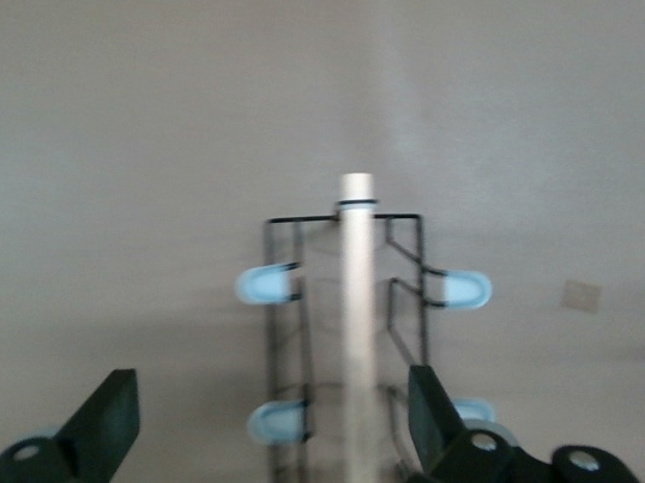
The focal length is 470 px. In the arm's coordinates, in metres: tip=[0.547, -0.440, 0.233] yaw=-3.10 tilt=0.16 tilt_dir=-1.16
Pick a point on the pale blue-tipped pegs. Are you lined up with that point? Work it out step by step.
Pale blue-tipped pegs: pixel (266, 284)
Going straight down, the gripper lands at: (310, 290)
Offset right in the image ≈ -0.019 m
Offset up in the image ≈ 0.020 m
Image right, in the arm's axes = (cos(yaw), sin(yaw)) = (cos(-3.10), sin(-3.10)) = (-0.999, -0.042)
Image up, in the arm's axes = (-sin(yaw), cos(yaw)) = (0.042, -0.999)
Move = offset right · image right + offset up · image up = -0.019 · (-0.999, -0.042) + 0.020 · (0.042, -0.999) = (0.020, -0.019) m
New position = tip + move = (0.547, -0.440) + (0.020, -0.019) = (0.567, -0.459) m
Distance to move = √(0.020² + (-0.019)²) = 0.028 m
Lined up (within 0.02 m)? 0.028 ≥ 0.02, so no
